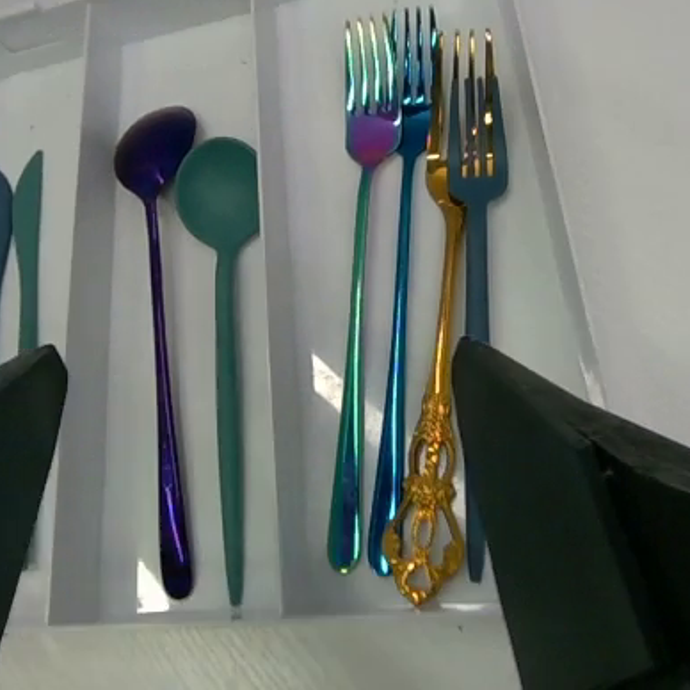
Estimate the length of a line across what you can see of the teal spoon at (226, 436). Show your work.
Physical size ≈ 17.7 cm
Opposite edges: (214, 137), (234, 606)
Size in pixels = √((234 − 214)² + (606 − 137)²) = 469 px
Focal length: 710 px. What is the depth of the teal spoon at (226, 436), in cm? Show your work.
Depth = focal length × physical size / size in pixels = 710 × 17.7 / 469 = 26.8 cm
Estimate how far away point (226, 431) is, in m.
0.257
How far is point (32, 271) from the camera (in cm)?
31.2
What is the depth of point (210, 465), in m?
0.257
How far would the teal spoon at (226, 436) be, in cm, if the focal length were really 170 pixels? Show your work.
Depth = focal length × physical size / size in pixels = 170 × 17.7 / 469 = 6.4 cm
